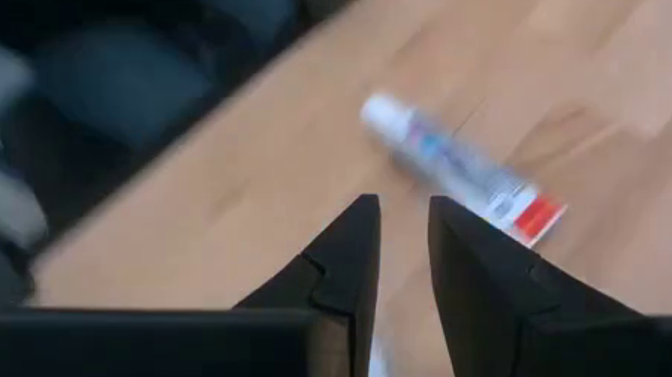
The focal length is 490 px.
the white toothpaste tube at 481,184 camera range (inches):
8.2
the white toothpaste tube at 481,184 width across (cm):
2.3
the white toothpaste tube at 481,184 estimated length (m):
0.099
